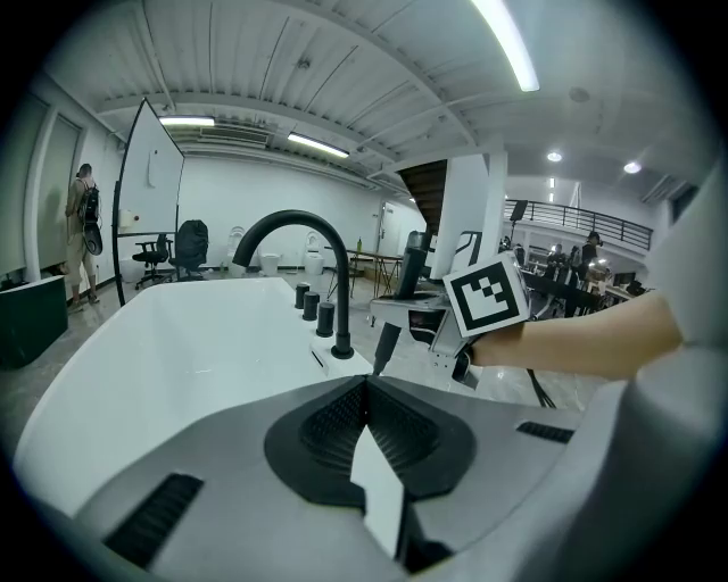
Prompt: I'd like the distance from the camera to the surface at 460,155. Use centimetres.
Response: 232.3 centimetres

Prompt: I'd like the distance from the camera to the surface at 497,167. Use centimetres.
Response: 177.4 centimetres

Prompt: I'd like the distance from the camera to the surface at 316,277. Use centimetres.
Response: 380.1 centimetres

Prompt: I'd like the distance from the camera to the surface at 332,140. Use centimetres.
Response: 285.6 centimetres

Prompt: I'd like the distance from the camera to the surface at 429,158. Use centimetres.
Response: 273.2 centimetres

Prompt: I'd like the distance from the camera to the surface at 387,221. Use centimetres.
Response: 509.5 centimetres

